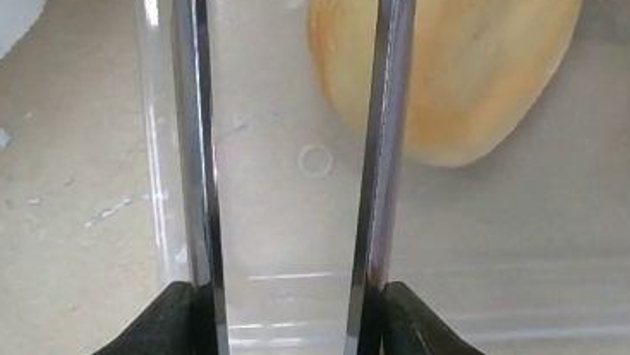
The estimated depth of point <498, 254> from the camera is 24.8 cm.
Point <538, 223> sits 24.7 cm from the camera.
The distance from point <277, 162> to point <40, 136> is 7.8 cm.
